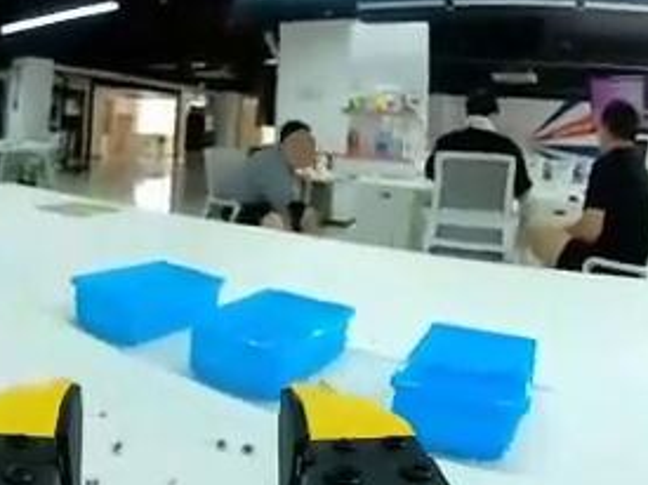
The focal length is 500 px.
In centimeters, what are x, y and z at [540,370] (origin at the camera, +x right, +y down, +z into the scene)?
(27.2, 16.1, 55.6)

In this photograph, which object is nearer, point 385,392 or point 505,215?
point 385,392

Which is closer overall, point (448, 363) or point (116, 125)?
point (448, 363)

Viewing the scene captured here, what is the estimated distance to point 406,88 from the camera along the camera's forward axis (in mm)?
4107

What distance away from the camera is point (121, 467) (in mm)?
317

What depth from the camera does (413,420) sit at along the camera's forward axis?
1.315 ft

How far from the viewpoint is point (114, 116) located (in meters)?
4.30

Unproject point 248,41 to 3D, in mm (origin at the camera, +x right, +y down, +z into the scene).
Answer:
(-701, -2009, 4656)

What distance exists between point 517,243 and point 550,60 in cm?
342.7

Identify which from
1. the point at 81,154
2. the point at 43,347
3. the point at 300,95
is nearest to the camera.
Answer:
the point at 43,347

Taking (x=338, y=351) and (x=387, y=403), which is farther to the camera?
(x=338, y=351)

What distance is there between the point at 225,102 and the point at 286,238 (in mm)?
3787

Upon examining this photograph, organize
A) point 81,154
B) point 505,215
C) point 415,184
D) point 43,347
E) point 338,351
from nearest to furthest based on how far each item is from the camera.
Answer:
1. point 43,347
2. point 338,351
3. point 505,215
4. point 415,184
5. point 81,154

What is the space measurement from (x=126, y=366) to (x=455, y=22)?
556.4 cm

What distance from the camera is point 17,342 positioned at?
467 millimetres

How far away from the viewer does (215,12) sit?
15.292 feet

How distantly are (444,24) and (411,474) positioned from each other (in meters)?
5.76

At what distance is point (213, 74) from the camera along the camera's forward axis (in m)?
4.56

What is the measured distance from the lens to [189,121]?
14.896 ft

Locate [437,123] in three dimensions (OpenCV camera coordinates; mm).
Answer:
(1278, -1231, 5270)

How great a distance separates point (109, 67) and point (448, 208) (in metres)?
3.48

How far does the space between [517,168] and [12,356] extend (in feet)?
8.51

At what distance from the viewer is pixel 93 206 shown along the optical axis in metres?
1.42
